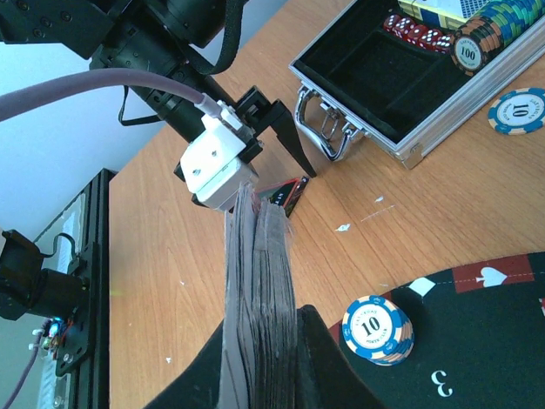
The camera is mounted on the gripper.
Is the spot at (267, 282) nearer the camera than the spot at (203, 182) is? yep
Is the spot at (447, 158) nearer the camera than the spot at (162, 338) is? yep
Is the spot at (441, 200) nearer the camera than the spot at (83, 325) is? yep
Depth reading at the spot at (28, 283)? ~0.419 metres
